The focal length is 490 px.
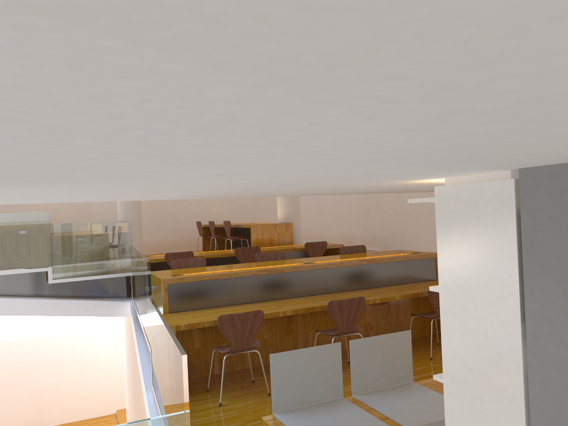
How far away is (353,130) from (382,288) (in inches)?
191

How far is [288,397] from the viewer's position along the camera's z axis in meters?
2.78

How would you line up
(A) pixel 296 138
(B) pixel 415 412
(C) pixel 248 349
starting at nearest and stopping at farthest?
(A) pixel 296 138
(B) pixel 415 412
(C) pixel 248 349

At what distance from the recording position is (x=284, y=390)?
2.77 meters

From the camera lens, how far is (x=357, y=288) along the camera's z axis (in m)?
5.24

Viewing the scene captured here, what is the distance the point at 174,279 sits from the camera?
4434 mm

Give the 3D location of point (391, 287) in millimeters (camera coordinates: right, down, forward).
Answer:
(1156, 803, 5296)

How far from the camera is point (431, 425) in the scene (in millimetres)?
2539

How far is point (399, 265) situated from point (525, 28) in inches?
211

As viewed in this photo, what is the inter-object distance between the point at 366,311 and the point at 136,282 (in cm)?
283

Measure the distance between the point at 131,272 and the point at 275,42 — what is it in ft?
24.4

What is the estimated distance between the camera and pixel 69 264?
6.90 m

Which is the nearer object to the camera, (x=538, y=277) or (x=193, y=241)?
(x=538, y=277)

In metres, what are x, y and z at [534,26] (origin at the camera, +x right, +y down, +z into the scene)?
(0.15, -0.11, 0.29)

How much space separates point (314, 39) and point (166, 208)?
1121cm

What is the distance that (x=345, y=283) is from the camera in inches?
204

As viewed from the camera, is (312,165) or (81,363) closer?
(312,165)

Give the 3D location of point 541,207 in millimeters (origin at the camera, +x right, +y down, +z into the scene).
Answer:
(725, -15, 1384)

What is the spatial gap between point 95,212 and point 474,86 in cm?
1096

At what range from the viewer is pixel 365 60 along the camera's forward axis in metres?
0.34

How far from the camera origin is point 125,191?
166 centimetres

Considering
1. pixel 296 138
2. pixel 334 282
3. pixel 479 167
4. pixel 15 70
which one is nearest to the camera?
pixel 15 70

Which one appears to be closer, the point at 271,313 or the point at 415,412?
the point at 415,412
